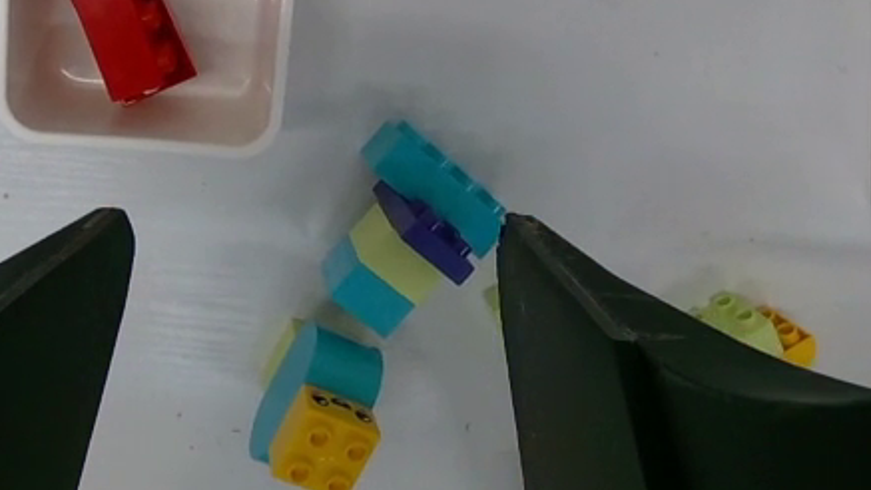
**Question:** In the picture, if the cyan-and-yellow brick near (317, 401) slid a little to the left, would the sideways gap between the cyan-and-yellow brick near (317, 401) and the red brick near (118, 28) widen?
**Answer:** no

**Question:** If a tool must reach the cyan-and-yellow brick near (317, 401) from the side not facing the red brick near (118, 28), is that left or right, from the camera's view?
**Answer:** right

